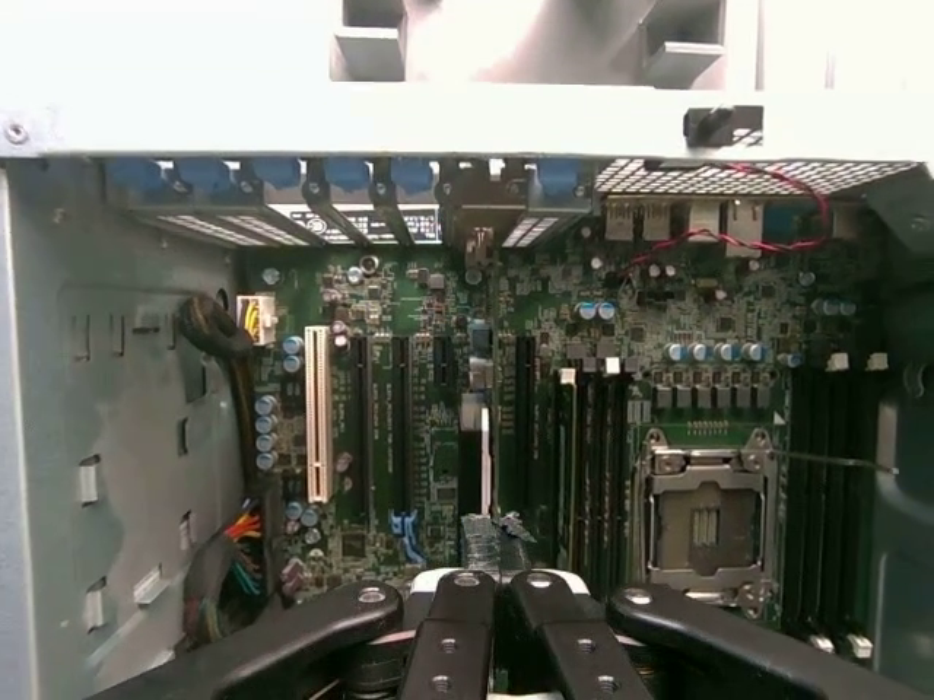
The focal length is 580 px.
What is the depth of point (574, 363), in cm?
28.7
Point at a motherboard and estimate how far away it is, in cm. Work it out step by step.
Pixel: (559, 385)
Opposite edges: (256, 394), (793, 422)
Size in pixels = sqrt((793 - 256)**2 + (422 - 394)**2) = 538 px
Physical size ~ 27.5 cm
Distance = focal length * physical size / size in pixels = 580 * 27.5 / 538 = 29.6 cm
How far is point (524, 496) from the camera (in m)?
0.29
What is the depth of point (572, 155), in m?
0.14
